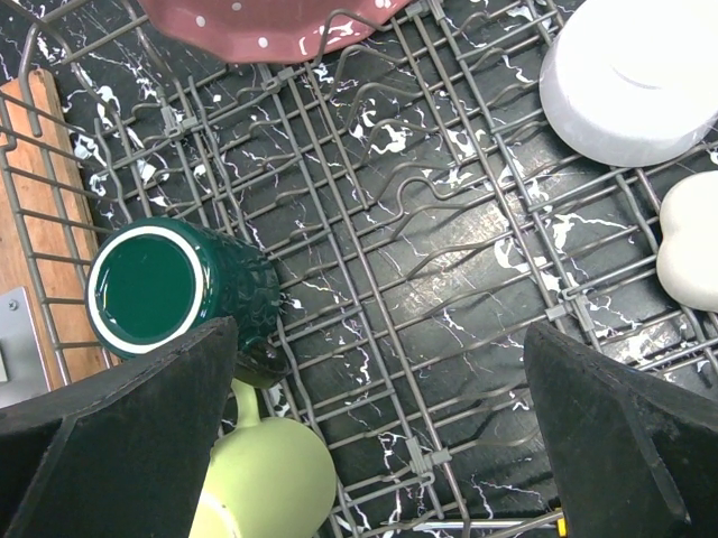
Q1. Tell me the name of whichever is closer to the gripper's fingertips, the white bowl located at <641, 67> or the dark green mug located at <178, 275>.
A1. dark green mug

Q2. Pretend the robot grabs the dish rack located at <373, 157> and brings it to the white bowl located at <641, 67>. Does the gripper carry it left or right in the frame?
A2. right

Q3. Would a straight-line move of 30 cm from the gripper's fingertips be too short to reach the pale yellow-green mug located at <267, 493>? (yes/no)
A3. no

